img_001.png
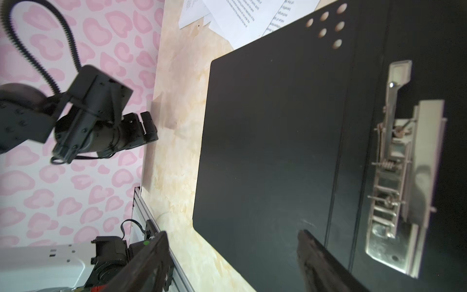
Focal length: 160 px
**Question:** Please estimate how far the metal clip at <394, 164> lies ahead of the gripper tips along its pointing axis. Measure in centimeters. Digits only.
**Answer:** 3.8

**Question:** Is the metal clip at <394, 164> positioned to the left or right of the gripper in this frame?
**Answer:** right

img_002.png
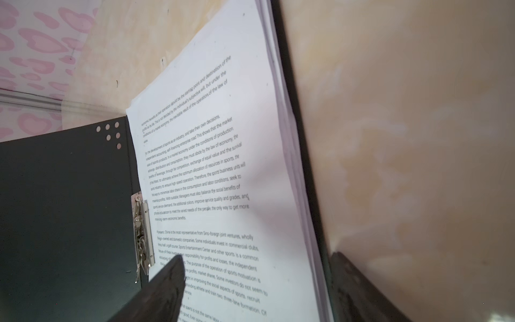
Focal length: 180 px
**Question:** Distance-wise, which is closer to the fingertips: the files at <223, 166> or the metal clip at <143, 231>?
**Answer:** files

